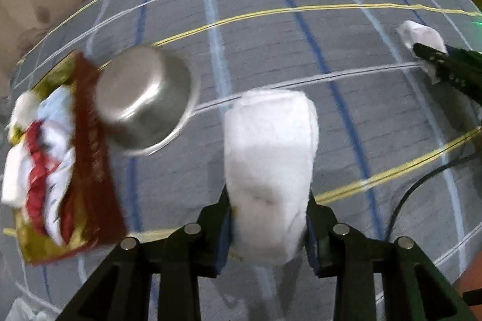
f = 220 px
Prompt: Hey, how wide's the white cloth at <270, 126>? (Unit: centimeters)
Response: The white cloth at <270, 126>: about 3.8 cm.

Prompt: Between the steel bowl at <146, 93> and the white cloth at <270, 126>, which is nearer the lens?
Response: Looks like the white cloth.

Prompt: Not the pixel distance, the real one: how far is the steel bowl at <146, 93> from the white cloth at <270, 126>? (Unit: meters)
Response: approx 0.132 m

